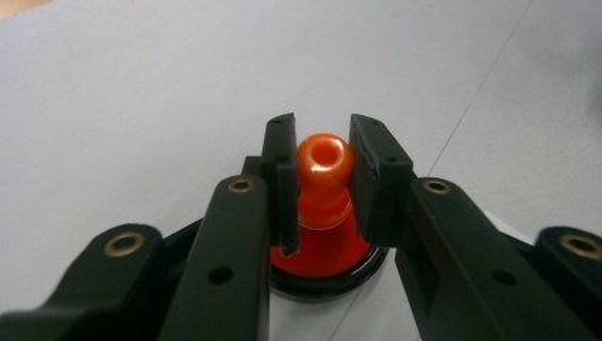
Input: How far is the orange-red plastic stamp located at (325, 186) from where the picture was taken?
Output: The camera is 4.0 in from the orange-red plastic stamp located at (325, 186).
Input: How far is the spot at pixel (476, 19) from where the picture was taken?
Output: The camera is 10.1 in from the spot at pixel (476, 19).
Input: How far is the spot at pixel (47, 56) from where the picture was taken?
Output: The camera is 7.7 in from the spot at pixel (47, 56).
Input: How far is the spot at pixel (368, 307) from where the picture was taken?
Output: The camera is 4.7 in from the spot at pixel (368, 307).
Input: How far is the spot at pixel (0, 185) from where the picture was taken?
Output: The camera is 5.6 in from the spot at pixel (0, 185).
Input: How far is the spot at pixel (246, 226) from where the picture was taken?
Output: The camera is 2.5 in from the spot at pixel (246, 226).
